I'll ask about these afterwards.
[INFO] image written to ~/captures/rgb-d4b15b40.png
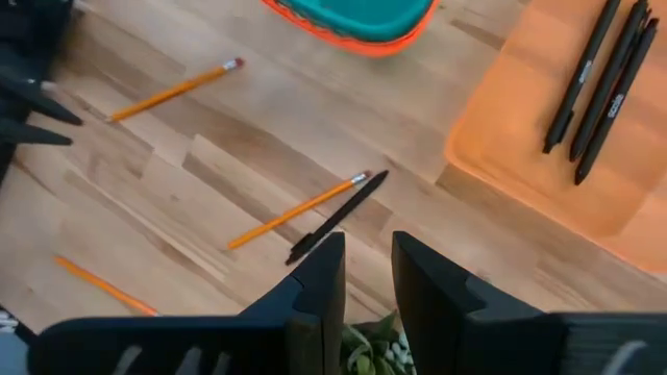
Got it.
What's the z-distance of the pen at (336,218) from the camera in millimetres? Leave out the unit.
348

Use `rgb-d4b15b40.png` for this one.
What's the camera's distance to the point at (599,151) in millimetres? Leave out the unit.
292

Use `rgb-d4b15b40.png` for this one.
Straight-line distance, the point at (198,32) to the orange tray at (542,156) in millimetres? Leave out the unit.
376

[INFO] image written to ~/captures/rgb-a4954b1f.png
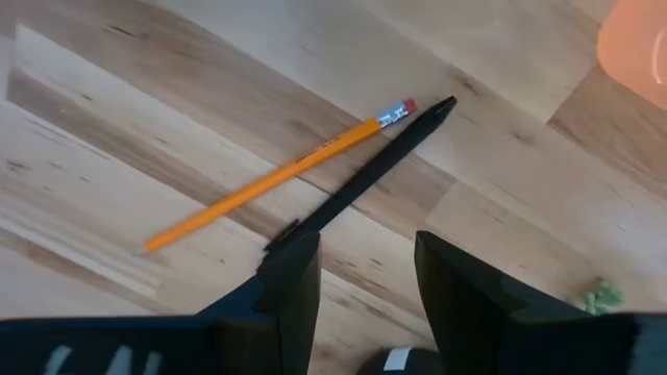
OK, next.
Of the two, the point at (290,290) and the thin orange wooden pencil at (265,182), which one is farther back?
thin orange wooden pencil at (265,182)

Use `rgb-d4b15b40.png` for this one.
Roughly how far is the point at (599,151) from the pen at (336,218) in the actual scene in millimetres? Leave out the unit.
246

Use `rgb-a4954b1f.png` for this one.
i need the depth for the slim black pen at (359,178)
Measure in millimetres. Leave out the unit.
177

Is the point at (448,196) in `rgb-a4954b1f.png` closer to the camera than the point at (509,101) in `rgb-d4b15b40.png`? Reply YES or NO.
YES.

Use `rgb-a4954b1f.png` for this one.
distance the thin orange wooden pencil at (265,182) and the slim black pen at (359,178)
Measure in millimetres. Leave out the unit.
51

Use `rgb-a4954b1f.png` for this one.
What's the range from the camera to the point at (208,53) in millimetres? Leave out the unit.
163

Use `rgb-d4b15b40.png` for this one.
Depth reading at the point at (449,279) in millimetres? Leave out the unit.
72

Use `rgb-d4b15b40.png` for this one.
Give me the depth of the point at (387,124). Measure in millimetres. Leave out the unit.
331

